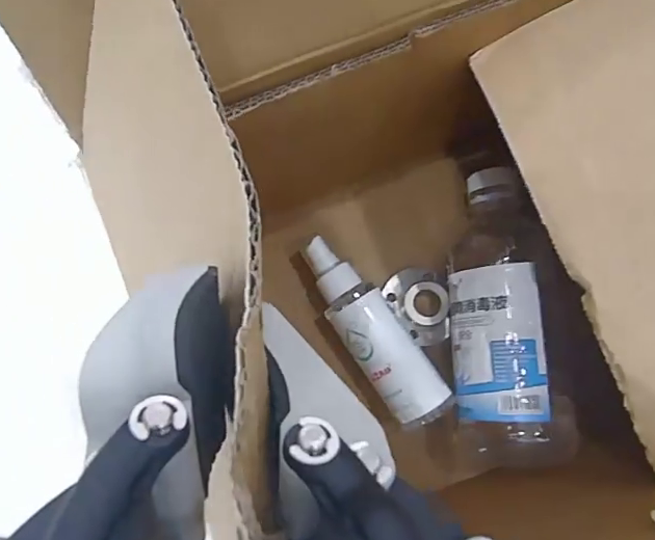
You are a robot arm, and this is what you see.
Which object lies further away from the lens, the spot at column 505, row 43 or the white spray bottle at pixel column 375, row 345?
=> The white spray bottle at pixel column 375, row 345 is deeper.
Say the depth of the metal flange at pixel column 423, row 301.
=> Maybe 14.1 inches.
I'm wondering how far the spot at column 338, row 264 is from the metal flange at pixel column 423, row 301.
=> The distance is about 2.6 inches.
Which is nearest the camera out of the spot at column 648, row 359 and the spot at column 338, row 264?
=> The nearer one is the spot at column 648, row 359.
Which object, the spot at column 277, row 162 or the spot at column 12, row 119, has more distance to the camera?
=> The spot at column 12, row 119, it's more distant.
How far does the spot at column 388, row 400 lie from the point of view of this shot?
=> About 12.5 inches from the camera.
